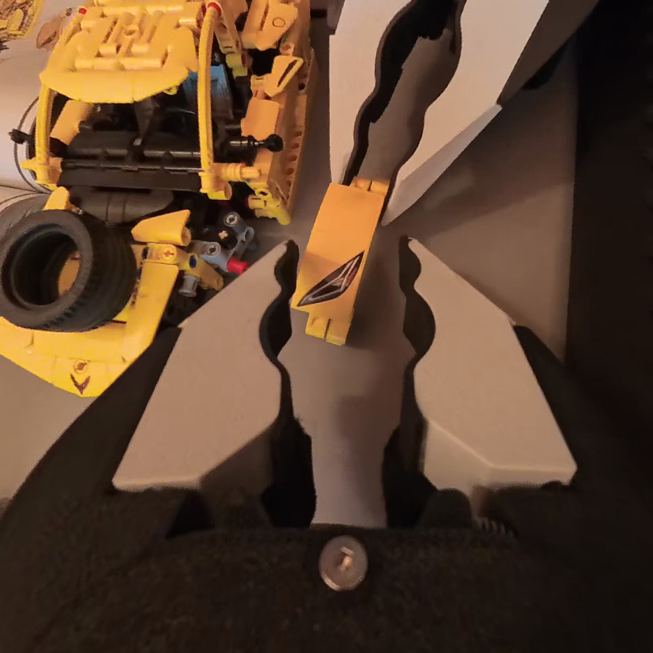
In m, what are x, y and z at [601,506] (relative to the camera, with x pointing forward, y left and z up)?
(0.060, -0.041, -0.026)

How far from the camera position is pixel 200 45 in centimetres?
15.6

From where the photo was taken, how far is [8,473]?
0.198 metres

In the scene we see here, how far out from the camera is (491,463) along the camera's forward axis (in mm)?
66

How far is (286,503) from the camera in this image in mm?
169

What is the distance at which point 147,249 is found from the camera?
6.51 inches

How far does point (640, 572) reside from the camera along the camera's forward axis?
0.176ft

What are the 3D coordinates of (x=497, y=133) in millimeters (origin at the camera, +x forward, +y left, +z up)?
(191, -89, 100)

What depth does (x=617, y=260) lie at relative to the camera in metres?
0.148

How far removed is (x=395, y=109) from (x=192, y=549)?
219mm

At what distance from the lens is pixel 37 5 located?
29.2cm

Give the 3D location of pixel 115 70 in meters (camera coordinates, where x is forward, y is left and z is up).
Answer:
(0.162, 0.086, 0.107)

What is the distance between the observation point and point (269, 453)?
0.073m

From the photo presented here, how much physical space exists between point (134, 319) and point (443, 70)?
0.204m

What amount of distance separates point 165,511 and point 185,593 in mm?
14
